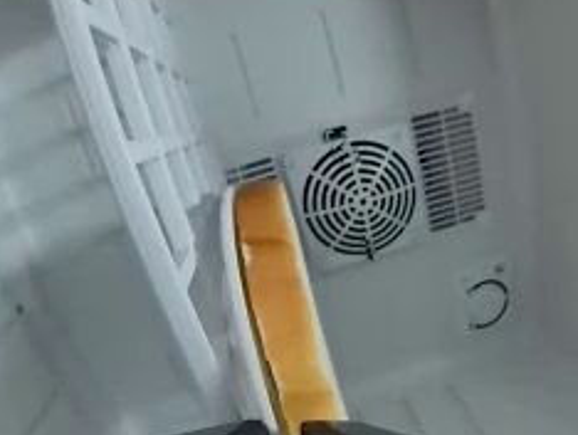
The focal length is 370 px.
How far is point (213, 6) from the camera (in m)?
0.211
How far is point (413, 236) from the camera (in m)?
0.267
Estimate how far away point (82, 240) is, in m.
0.256
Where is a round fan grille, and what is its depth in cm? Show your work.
Position in the image: (356, 201)
Endpoints: (302, 198), (416, 198)
Size in the image = 416 - 302 = 114 px
True size: about 8.1 cm
Distance = focal length * true size / size in the image = 370 * 8.1 / 114 = 26.3 cm
